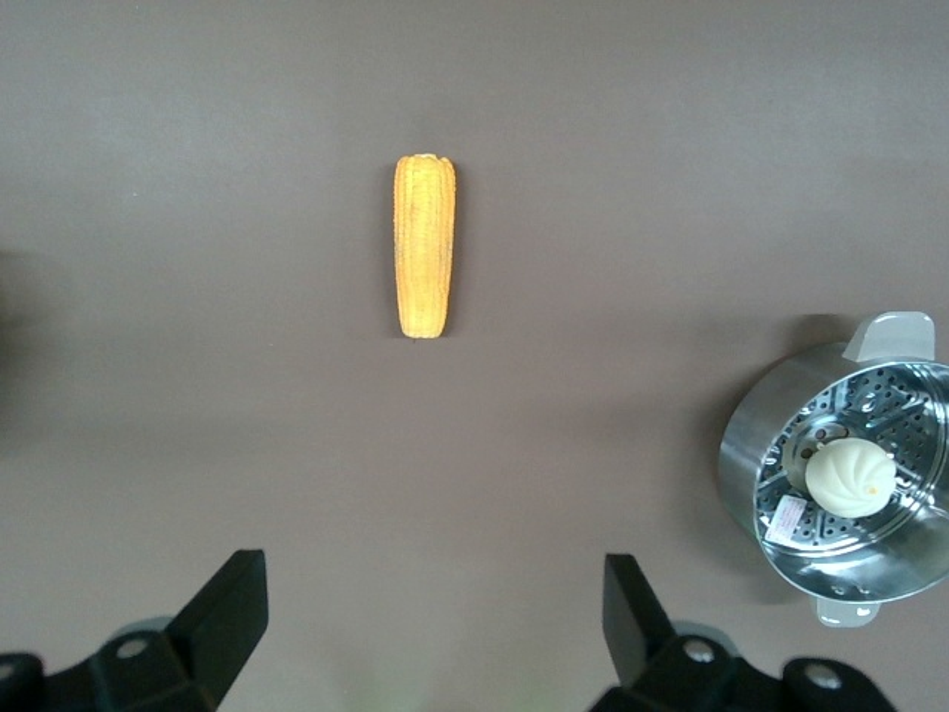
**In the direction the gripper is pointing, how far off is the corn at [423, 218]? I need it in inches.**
12.8

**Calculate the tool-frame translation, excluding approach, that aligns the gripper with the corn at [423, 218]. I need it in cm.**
left: 3.1, up: 13.7

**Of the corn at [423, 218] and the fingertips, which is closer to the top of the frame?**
the corn at [423, 218]

